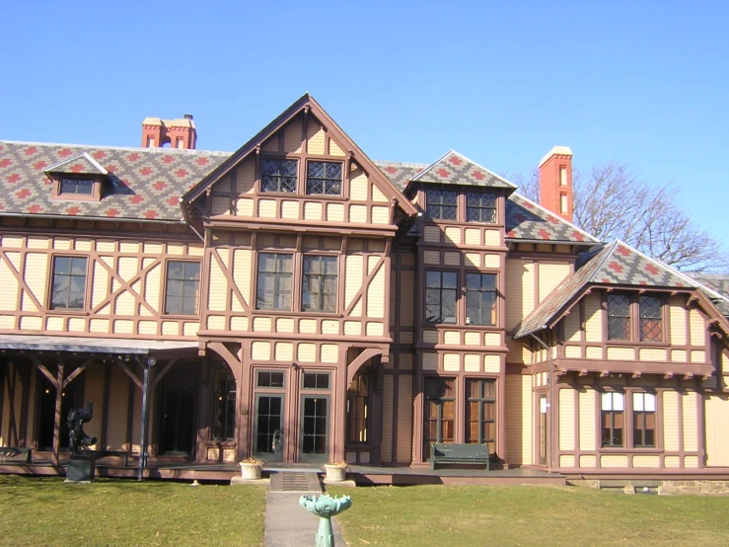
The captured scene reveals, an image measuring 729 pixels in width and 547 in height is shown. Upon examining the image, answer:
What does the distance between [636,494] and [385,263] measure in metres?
9.35

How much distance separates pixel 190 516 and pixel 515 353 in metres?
12.6

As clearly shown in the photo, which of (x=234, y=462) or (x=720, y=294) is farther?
(x=720, y=294)

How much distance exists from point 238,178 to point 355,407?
730cm

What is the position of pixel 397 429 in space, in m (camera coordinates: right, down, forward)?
(0.95, 4.54, 23.95)

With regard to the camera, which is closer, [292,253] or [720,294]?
[292,253]

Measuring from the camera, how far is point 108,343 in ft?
73.0

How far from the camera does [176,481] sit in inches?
811

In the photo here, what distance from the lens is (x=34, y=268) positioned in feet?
77.4

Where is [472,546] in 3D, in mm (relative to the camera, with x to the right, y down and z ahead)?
(1866, 4735, 14219)

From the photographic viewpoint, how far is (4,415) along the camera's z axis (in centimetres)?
2325

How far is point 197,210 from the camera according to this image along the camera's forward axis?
22172 mm

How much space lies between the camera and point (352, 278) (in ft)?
74.0

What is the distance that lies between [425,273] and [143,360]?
8516mm

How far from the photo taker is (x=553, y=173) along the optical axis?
28266 millimetres

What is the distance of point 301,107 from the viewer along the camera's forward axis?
22.5 m

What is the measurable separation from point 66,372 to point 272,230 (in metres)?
7.49

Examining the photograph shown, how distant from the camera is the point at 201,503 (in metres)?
17.1

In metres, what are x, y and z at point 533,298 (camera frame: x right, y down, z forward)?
(5.24, 0.78, 25.42)

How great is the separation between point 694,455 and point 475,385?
6564mm
